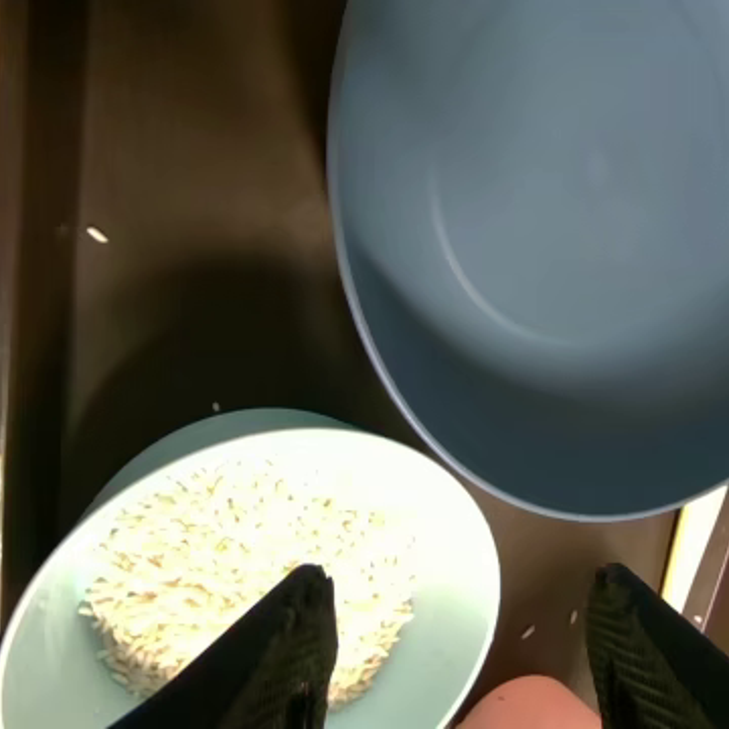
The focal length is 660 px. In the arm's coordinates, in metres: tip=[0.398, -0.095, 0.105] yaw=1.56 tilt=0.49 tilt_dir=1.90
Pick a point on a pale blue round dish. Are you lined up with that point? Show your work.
Pale blue round dish: pixel (59, 691)
Spot straight below the gripper: (319, 434)
Error right in the picture ~ -0.063 m
Error up in the picture ~ -0.063 m
Picture right, in the arm's axes = (cos(yaw), sin(yaw)) = (cos(1.56), sin(1.56)) = (0.011, 1.000)
Picture up, in the arm's axes = (-sin(yaw), cos(yaw)) = (-1.000, 0.011)
Move = error right * picture right + error up * picture up = -0.063 * (0.011, 1.000) + (-0.063) * (-1.000, 0.011) = (0.062, -0.064) m
Goal = tip + move = (0.398, -0.095) + (0.062, -0.064) = (0.460, -0.159) m
Distance to move = sqrt(0.062**2 + (-0.064)**2) = 0.089 m
Lined up (within 0.02 m)? 0.089 >= 0.02, so no
